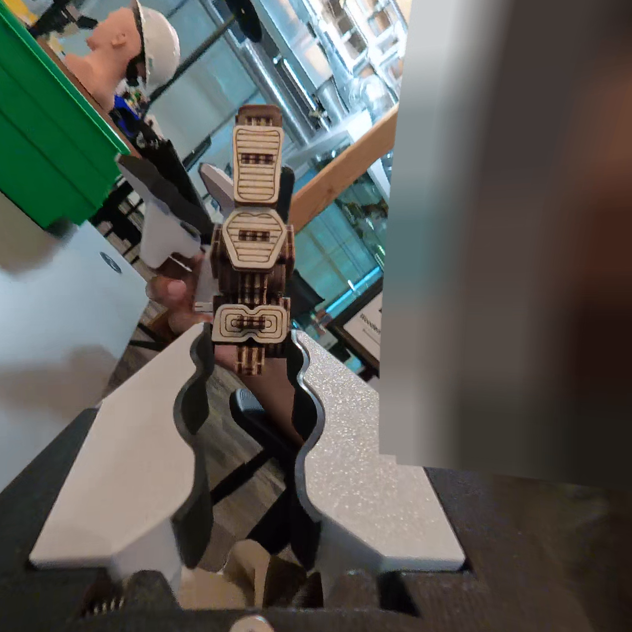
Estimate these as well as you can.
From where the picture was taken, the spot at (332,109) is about 530.7 centimetres away.
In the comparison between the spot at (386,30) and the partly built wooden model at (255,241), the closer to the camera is the partly built wooden model at (255,241).
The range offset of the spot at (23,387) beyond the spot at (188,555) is 11.2 centimetres.
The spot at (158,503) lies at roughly 6.5 centimetres from the camera.
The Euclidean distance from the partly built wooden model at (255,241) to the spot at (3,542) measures 9.8 centimetres.
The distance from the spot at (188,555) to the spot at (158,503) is 1.1 centimetres.
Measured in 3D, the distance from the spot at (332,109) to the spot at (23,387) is 568.4 centimetres.
